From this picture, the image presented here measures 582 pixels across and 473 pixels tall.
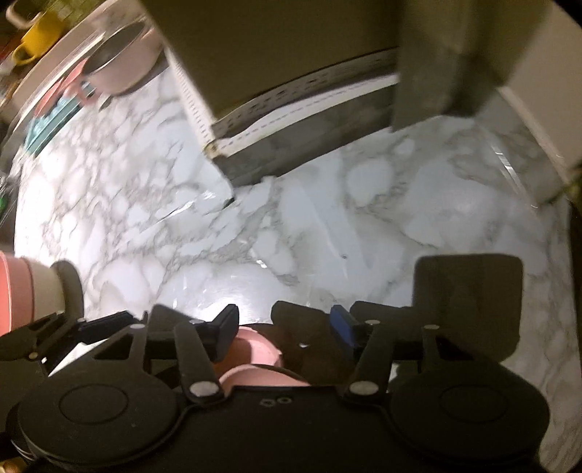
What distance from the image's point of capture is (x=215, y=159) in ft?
0.585

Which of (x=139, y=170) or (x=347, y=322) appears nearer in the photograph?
(x=347, y=322)

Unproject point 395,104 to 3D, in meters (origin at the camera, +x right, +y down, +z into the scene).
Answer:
(0.088, -0.115, 0.182)

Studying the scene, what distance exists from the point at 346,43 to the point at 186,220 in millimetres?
194

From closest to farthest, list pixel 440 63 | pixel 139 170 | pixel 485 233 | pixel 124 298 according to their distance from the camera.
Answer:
pixel 440 63 < pixel 485 233 < pixel 124 298 < pixel 139 170

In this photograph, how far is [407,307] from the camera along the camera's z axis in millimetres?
183

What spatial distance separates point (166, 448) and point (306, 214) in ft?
0.629

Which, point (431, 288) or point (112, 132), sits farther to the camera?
point (112, 132)

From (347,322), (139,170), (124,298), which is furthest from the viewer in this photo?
(139,170)

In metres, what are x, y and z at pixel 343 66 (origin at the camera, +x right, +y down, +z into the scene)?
(0.040, -0.127, 0.155)

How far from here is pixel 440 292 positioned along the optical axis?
7.09 inches

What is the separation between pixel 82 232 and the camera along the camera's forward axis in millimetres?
262

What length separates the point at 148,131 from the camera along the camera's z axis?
27.2 centimetres

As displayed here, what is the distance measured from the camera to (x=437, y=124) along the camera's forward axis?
20.8 cm

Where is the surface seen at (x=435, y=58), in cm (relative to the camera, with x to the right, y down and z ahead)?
(11.4, -14.5, 14.5)

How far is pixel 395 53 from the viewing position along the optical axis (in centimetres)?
15.3

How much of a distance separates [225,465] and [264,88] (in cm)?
18.5

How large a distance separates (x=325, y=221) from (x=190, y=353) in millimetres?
158

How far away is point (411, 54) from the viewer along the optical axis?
136mm

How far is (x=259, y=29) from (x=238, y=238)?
0.513ft

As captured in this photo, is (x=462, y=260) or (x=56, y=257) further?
(x=56, y=257)

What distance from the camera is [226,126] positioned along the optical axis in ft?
0.548

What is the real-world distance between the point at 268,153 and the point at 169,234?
0.383ft
